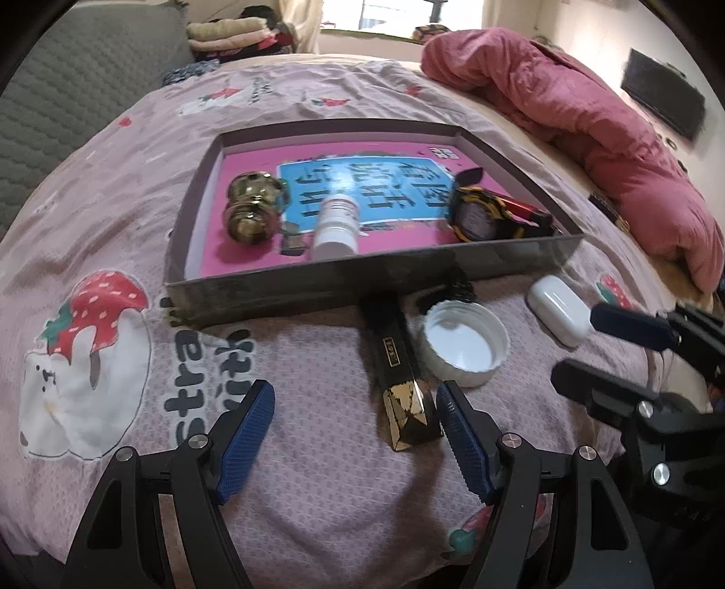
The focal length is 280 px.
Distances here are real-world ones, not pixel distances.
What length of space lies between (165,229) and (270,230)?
10.9 cm

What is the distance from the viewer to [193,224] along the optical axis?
16.2cm

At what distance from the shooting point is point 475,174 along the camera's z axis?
243 mm

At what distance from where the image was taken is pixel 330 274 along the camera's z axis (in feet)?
0.446

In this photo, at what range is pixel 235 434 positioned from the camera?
79 mm

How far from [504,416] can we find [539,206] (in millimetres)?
211

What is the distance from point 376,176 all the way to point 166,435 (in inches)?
9.93

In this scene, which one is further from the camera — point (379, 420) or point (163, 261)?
point (163, 261)

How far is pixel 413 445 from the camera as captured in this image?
0.117m

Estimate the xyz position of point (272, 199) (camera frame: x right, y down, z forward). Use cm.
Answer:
(-5.1, -6.7, 15.3)

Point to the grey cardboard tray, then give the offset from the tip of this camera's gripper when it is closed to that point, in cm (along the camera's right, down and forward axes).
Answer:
(317, 281), offset (-2.0, -4.9, 0.7)

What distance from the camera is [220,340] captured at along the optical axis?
0.136m

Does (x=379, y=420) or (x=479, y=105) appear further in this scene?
(x=479, y=105)

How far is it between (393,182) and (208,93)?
23.36 inches

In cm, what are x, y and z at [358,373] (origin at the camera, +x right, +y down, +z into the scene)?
(0.0, 3.2, 13.9)

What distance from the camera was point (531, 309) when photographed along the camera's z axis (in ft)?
0.593

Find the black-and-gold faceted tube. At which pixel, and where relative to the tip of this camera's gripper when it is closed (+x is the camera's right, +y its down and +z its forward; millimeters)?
(401, 385), offset (21, 0, -4)

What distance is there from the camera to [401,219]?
20.0cm

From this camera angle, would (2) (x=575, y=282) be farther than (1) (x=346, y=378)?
Yes
